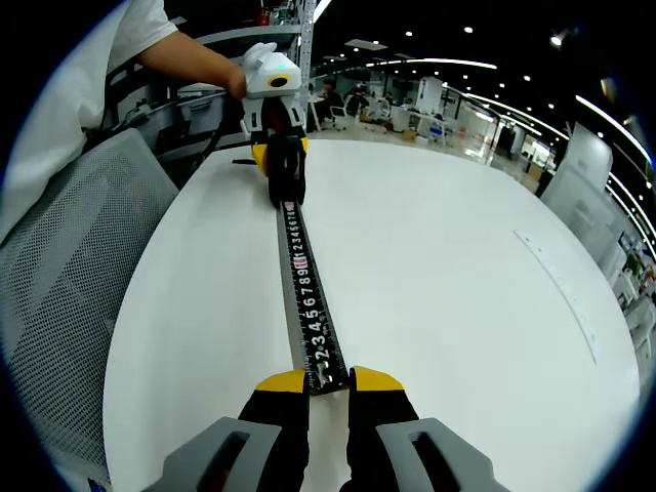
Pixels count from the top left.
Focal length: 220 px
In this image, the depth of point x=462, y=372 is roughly 13.1 centimetres.
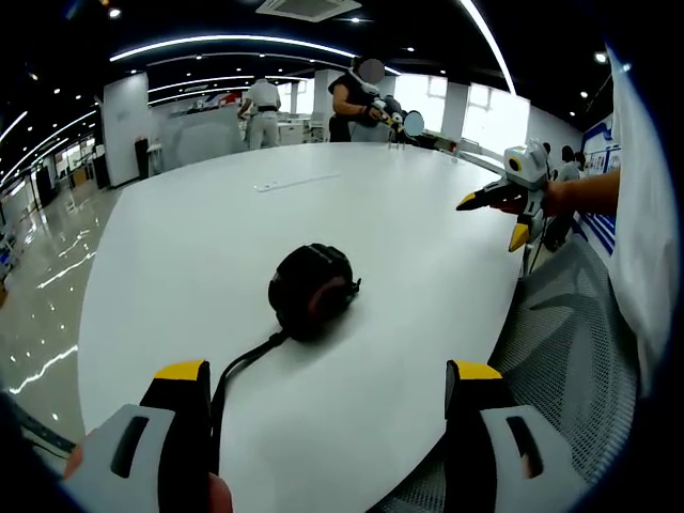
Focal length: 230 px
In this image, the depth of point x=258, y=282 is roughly 29.1 centimetres.
